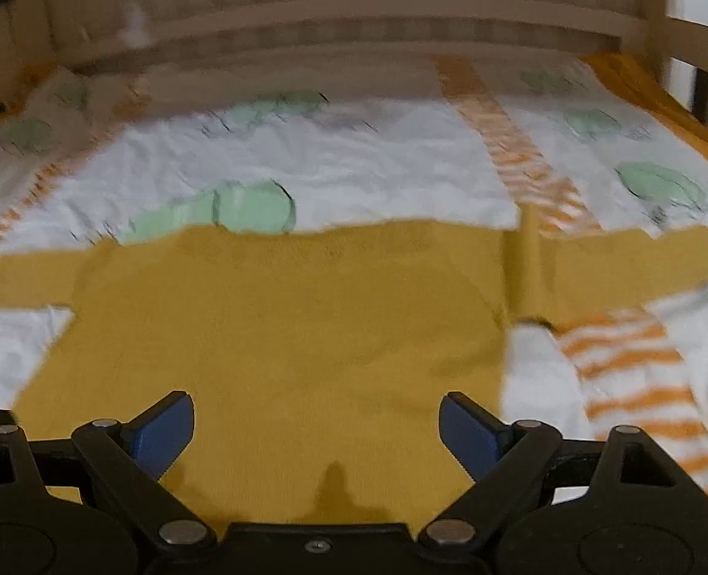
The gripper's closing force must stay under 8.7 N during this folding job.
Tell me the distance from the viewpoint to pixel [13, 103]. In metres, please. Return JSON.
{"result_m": 1.011}
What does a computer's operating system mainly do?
Manages hardware and runs programs
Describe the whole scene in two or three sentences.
A mustard-yellow garment is spread out flat on a white sheet printed with green shapes and orange stripes. A wooden frame runs along the back of the scene. Black gripper fingers with blue pads reach in from the bottom edge.
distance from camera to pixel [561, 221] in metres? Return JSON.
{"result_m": 0.471}
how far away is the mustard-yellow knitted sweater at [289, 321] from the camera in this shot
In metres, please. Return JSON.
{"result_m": 0.363}
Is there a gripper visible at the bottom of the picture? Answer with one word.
Yes
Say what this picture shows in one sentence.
The picture shows a long-sleeved mustard-yellow top laid out on a patterned bed sheet in front of a robot gripper.
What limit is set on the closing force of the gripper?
The closing force must stay under 8.7 N.
